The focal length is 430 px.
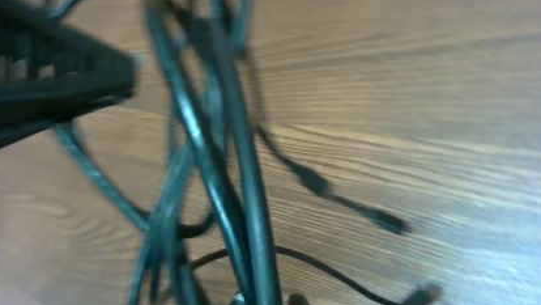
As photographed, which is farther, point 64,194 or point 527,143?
point 64,194

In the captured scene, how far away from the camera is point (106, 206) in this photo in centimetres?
55.8

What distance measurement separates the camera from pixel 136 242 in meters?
0.506

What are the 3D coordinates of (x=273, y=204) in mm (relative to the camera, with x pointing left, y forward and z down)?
(-4, 437, 54)

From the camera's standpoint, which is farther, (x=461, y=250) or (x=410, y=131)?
(x=410, y=131)

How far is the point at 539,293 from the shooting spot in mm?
298

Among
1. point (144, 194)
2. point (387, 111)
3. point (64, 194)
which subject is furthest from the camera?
point (64, 194)

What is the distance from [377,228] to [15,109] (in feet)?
0.994

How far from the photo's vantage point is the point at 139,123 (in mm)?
597

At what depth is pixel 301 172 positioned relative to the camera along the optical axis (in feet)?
1.435

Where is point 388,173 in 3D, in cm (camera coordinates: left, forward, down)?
(-11.0, 39.1, 2.0)

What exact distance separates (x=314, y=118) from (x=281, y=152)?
51mm

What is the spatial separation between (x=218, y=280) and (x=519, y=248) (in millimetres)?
274

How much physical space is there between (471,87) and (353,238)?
0.583 feet

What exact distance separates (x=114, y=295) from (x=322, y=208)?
10.49 inches

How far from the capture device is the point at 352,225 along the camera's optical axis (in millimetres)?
388

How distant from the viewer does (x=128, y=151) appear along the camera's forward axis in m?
0.583

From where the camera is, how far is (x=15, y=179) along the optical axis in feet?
2.255

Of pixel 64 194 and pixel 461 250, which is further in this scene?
pixel 64 194

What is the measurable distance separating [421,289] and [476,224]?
2.72 inches

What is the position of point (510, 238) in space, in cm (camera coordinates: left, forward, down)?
(-18.6, 32.2, 6.7)

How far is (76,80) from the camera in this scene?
16.5 cm

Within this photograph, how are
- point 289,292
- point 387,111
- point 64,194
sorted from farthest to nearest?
point 64,194 > point 387,111 > point 289,292
